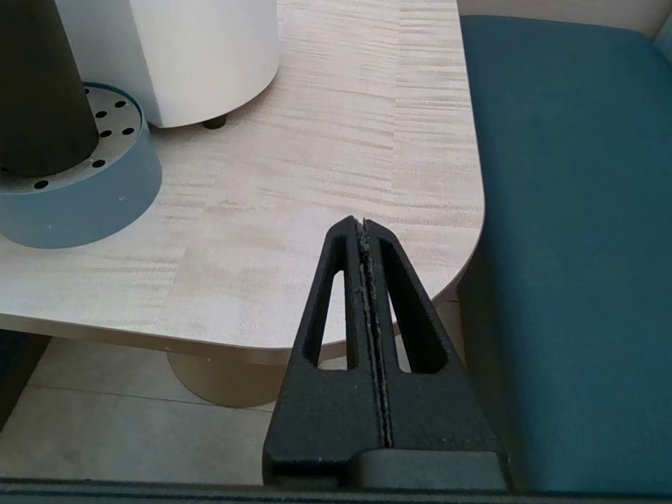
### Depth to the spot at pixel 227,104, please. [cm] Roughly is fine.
37

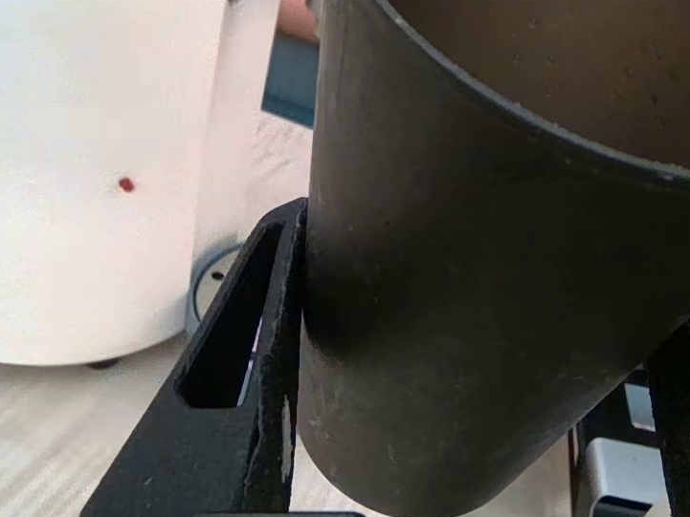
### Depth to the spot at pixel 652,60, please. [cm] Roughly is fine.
11

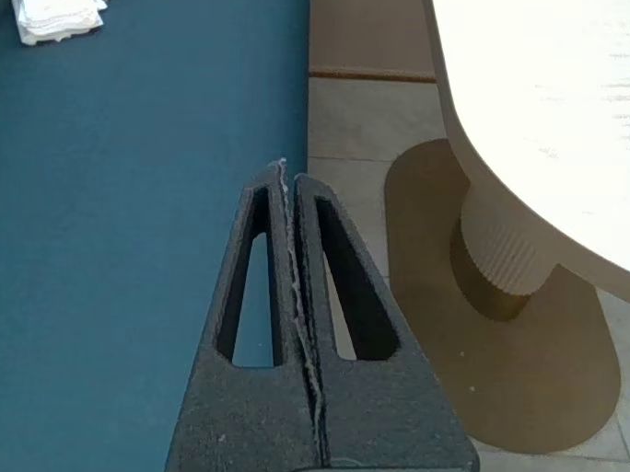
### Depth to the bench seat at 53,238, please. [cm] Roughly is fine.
64

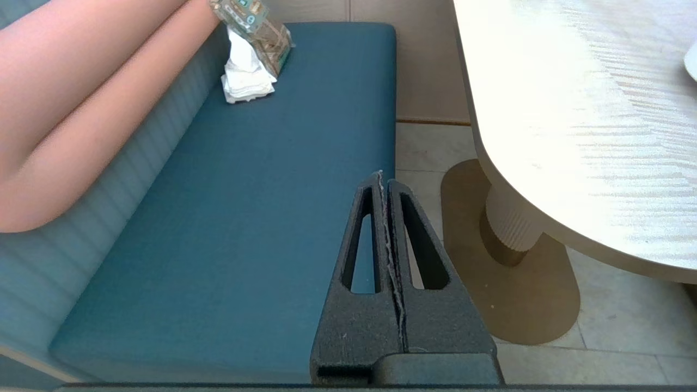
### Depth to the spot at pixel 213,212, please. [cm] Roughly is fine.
69

